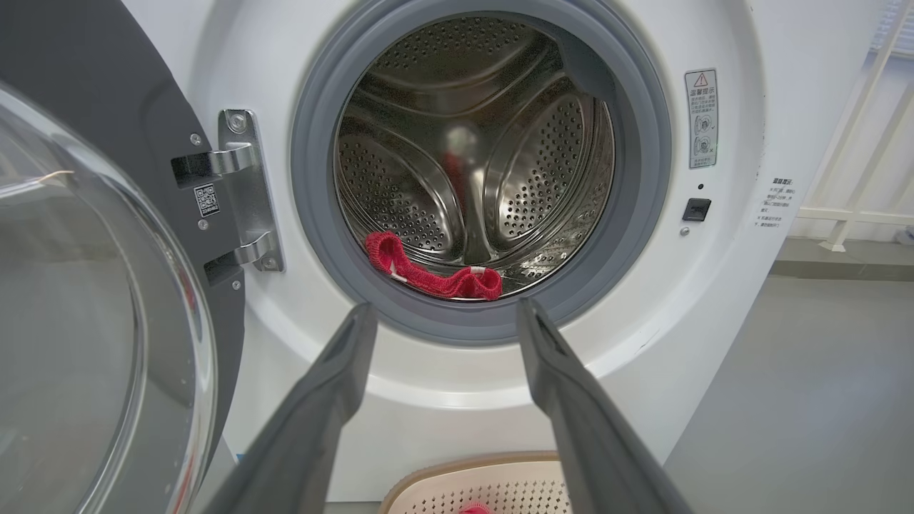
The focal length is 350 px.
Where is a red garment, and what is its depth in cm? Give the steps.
Pixel: (474, 283)
Opposite edges: (365, 246), (499, 296)
Size in pixels = sqrt((499 - 365)^2 + (296 - 246)^2) = 143 px
True size: about 15.9 cm
Distance = focal length * true size / size in pixels = 350 * 15.9 / 143 = 38.9 cm
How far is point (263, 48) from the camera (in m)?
0.23
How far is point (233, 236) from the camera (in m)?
0.25
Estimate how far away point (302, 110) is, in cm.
25.0
